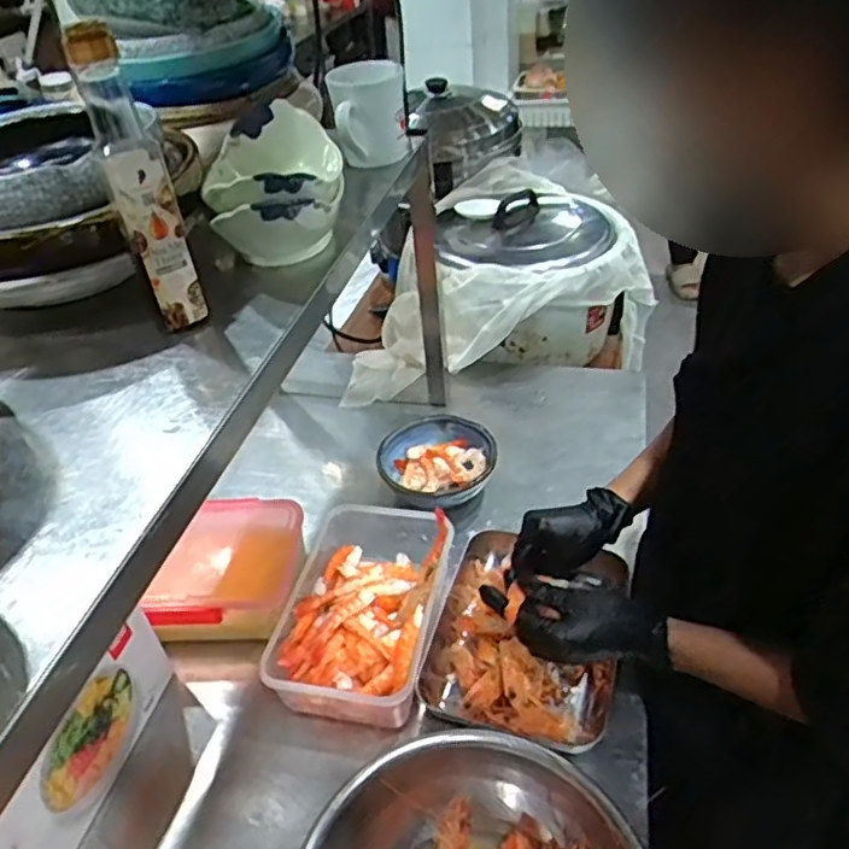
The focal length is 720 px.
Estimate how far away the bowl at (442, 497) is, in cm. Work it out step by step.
Endpoints: (375, 461), (496, 461)
True size: about 17.1 cm
Size in pixels = 496 - 375 = 121 px
Distance from the camera = focal length * true size / size in pixels = 720 * 17.1 / 121 = 101.8 cm
